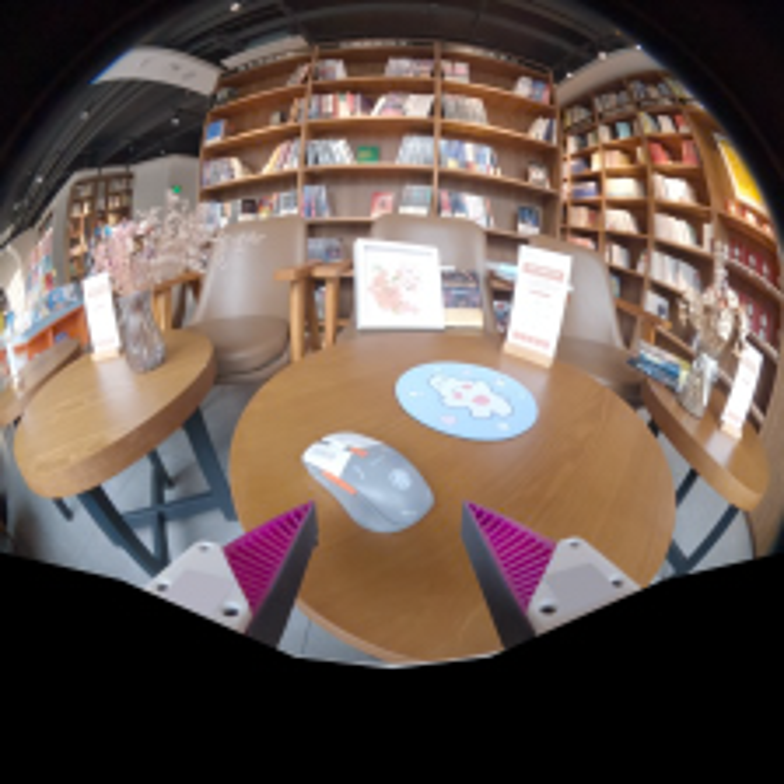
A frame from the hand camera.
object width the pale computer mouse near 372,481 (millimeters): 62
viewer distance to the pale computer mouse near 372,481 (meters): 0.24
